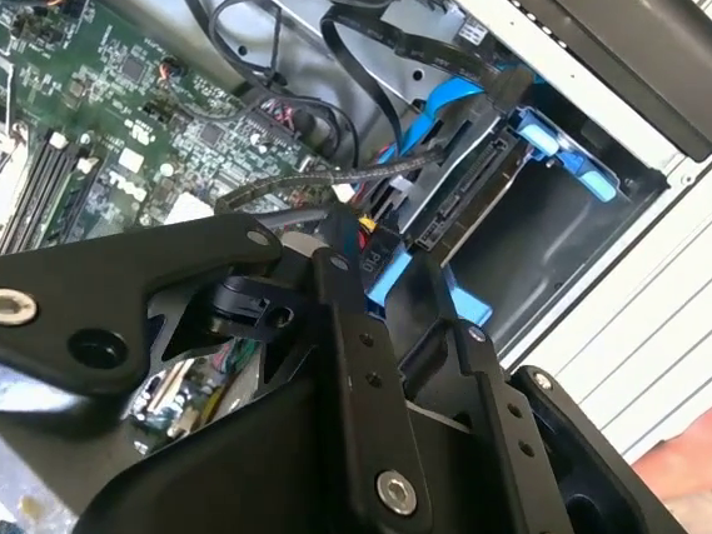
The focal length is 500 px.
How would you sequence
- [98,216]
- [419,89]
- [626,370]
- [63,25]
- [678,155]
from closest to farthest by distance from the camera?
[678,155], [419,89], [63,25], [98,216], [626,370]

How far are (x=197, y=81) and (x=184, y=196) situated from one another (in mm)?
75

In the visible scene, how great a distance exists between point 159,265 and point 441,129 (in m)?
0.176

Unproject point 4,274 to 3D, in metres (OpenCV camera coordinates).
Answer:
(-0.049, 0.001, 0.069)

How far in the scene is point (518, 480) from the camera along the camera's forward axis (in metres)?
0.076

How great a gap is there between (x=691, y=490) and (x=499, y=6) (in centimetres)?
60.3

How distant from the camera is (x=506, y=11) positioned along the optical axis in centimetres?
16.3

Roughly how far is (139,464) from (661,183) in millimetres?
201

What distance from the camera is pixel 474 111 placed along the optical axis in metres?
0.213

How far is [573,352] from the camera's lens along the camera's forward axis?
1.326 ft

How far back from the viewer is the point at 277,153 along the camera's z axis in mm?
332

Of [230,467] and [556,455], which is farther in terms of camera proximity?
[556,455]

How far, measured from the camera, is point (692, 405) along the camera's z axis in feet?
1.401

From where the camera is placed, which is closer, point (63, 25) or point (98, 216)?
point (63, 25)

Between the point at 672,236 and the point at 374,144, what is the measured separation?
0.757ft

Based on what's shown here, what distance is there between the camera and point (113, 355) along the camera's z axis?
69mm

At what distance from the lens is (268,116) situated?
319 mm

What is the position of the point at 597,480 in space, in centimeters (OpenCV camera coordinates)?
(4.7, 4.2, 9.5)

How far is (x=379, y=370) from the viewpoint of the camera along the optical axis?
3.35 inches

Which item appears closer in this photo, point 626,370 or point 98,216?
point 98,216

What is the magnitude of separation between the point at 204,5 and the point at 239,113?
0.068m

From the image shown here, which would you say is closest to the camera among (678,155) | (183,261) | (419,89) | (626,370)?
(183,261)

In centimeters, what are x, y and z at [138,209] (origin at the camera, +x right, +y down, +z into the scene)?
(-15.2, -4.0, 34.8)
